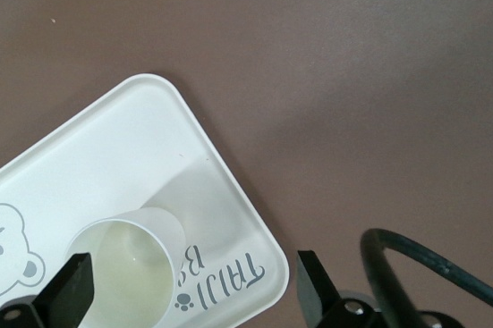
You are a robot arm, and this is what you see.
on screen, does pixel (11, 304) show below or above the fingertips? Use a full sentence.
Pixel (11, 304) appears below the fingertips in the picture.

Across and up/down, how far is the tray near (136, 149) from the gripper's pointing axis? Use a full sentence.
The gripper should go 5.7 cm to the left and 2.8 cm up.

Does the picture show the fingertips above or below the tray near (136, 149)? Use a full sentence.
In the picture, the fingertips are below the tray near (136, 149).

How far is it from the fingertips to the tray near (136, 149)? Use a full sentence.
From the fingertips, the distance to the tray comes to 15.3 cm.

